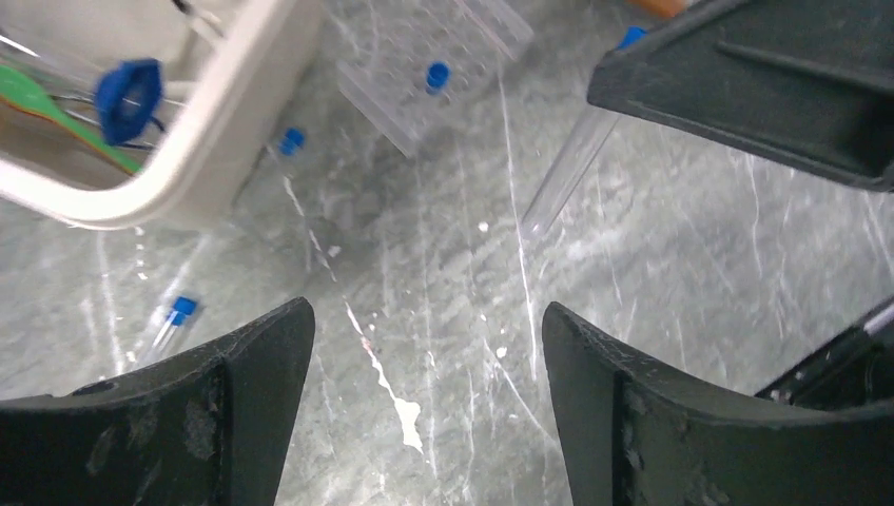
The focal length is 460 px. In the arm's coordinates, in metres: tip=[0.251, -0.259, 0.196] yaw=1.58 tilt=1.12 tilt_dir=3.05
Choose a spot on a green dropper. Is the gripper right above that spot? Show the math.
Green dropper: at (52, 105)
Spot straight below the gripper: (384, 335)
Gap right in the picture ≈ -0.208 m
Gap up in the picture ≈ 0.130 m
Picture right, in the arm's axes = (cos(yaw), sin(yaw)) = (cos(1.58), sin(1.58)) = (-0.009, 1.000)
Picture up, in the arm's axes = (-sin(yaw), cos(yaw)) = (-1.000, -0.009)
Move = gap right × picture right + gap up × picture up = -0.208 × (-0.009, 1.000) + 0.130 × (-1.000, -0.009) = (-0.128, -0.209) m
Target = tip + move = (0.251, -0.259) + (-0.128, -0.209) = (0.123, -0.468) m
Length of the move = √((-0.128)² + (-0.209)²) = 0.245 m
Lined up (within 0.02 m)? 0.245 ≥ 0.02, so no
